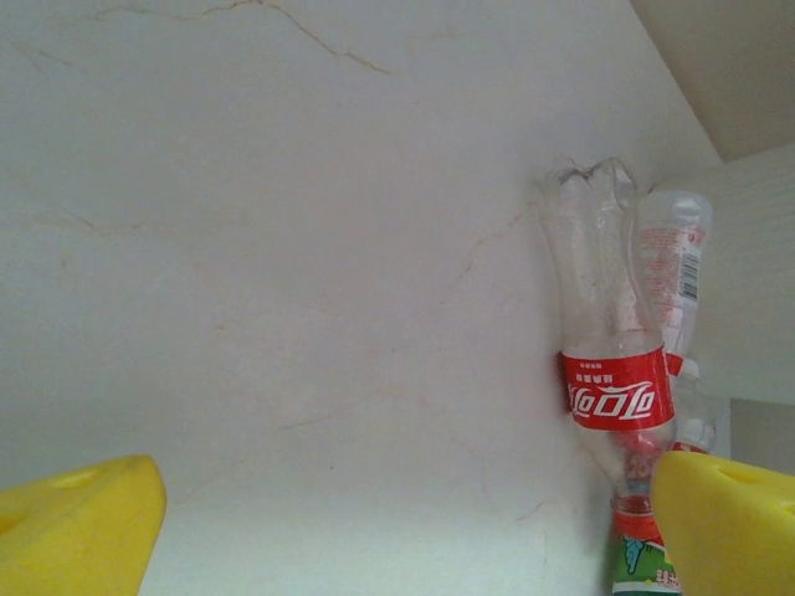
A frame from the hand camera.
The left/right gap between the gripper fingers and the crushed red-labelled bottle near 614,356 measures 4.9 inches to the right.
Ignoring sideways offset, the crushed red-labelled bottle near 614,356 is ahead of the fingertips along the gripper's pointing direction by 6.9 inches.
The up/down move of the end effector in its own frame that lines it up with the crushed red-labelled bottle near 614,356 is 3.3 inches down.
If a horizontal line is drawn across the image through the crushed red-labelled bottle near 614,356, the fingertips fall below it.
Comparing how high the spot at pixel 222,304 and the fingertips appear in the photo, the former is higher.
